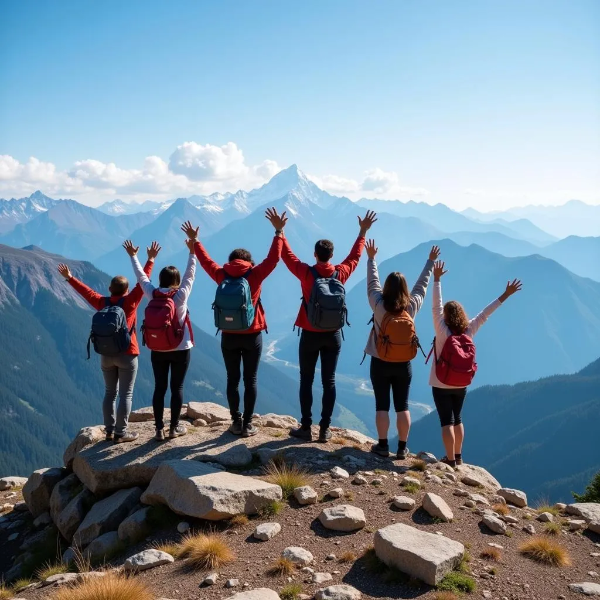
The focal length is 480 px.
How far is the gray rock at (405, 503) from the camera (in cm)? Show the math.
Opposite edges: (392, 501), (415, 505)
Actual size: about 40.3 cm
Size in pixels = sqrt((415 - 392)^2 + (505 - 501)^2) = 23 px
Depth = focal length * actual size / size in pixels = 480 * 40.3 / 23 = 841.0 cm
